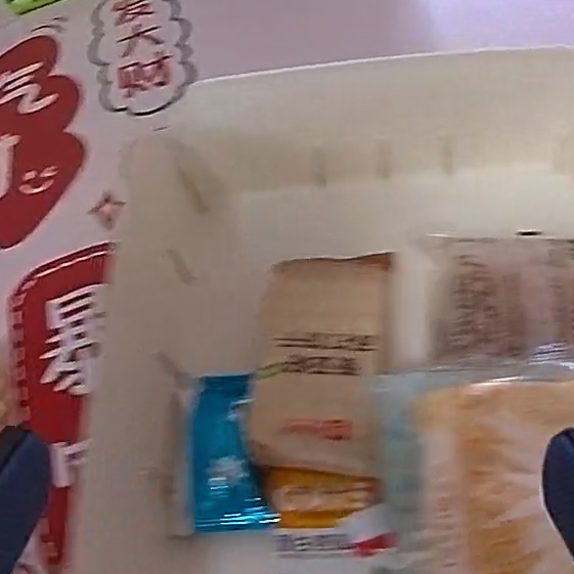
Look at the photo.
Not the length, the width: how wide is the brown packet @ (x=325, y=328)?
5.9 centimetres
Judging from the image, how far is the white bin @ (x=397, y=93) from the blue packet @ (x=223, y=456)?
20.0 centimetres
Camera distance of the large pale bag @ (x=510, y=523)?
17.7 centimetres
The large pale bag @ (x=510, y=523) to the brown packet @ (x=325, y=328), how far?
13.7 centimetres
